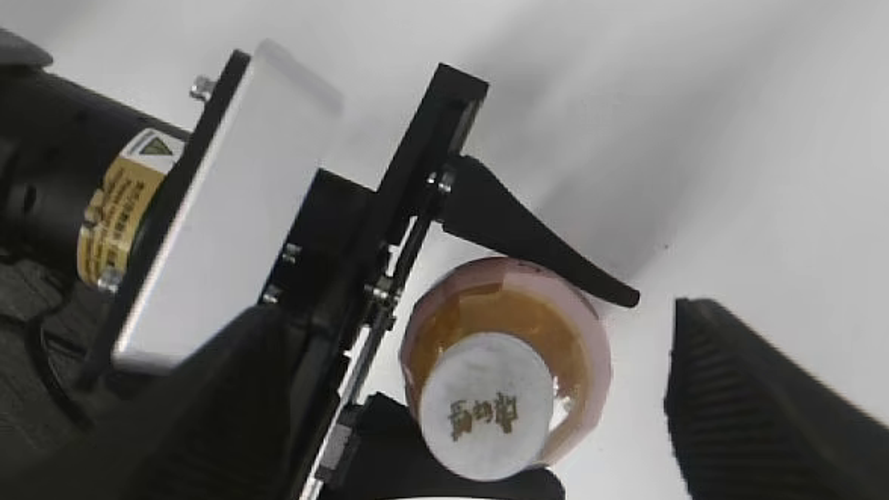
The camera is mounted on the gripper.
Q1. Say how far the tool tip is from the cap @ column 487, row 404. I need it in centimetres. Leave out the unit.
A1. 4.5

